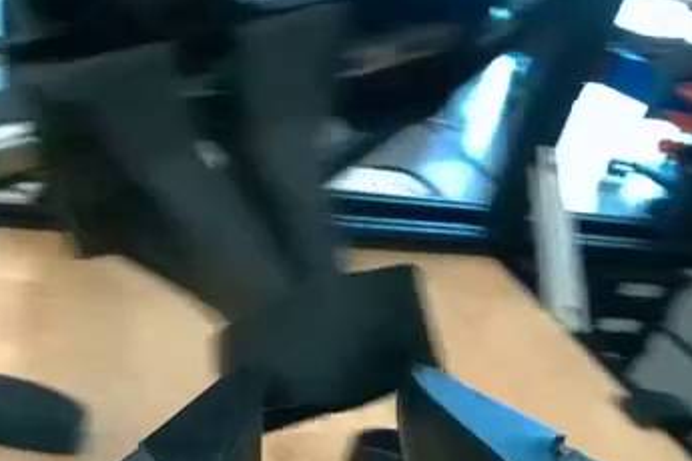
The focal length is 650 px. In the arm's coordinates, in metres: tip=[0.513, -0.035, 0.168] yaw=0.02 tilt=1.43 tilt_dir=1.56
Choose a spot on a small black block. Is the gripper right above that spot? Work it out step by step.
Small black block: at (15, 413)
Where the gripper would land: below the picture
Offset right in the picture: about -0.102 m
Offset up in the picture: about 0.142 m
Picture right, in the arm's axes = (cos(yaw), sin(yaw)) = (cos(0.02), sin(0.02)) = (1.000, 0.020)
Picture up, in the arm's axes = (-sin(yaw), cos(yaw)) = (-0.020, 1.000)
Move = offset right * picture right + offset up * picture up = -0.102 * (1.000, 0.020) + 0.142 * (-0.020, 1.000) = (-0.105, 0.140) m
Goal = tip + move = (0.513, -0.035) + (-0.105, 0.140) = (0.408, 0.105) m
Length of the move = sqrt((-0.105)^2 + 0.140^2) = 0.175 m
Lined up (within 0.02 m)? 0.175 >= 0.02, so no
